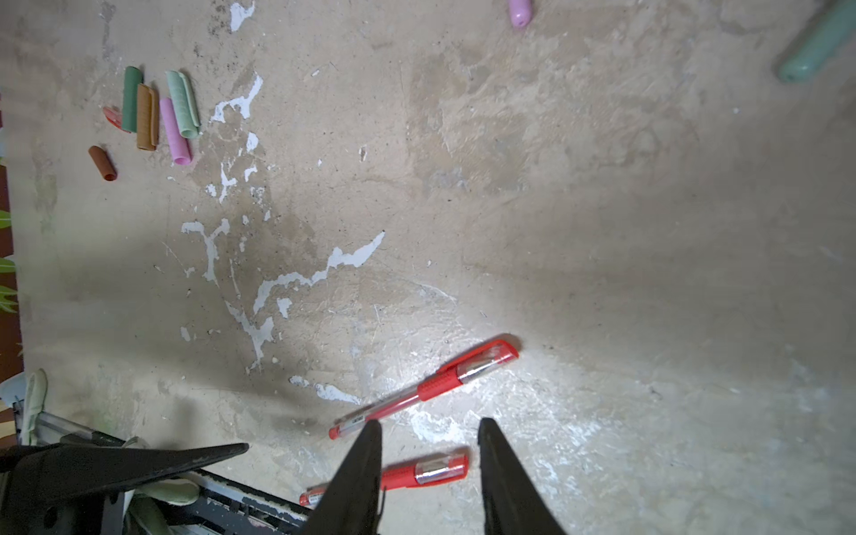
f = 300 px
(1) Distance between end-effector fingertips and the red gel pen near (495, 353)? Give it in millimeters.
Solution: 84 millimeters.
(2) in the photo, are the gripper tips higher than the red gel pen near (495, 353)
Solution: No.
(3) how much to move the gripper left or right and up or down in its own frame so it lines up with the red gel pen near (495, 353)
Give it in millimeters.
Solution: Right 38 millimeters, down 29 millimeters.
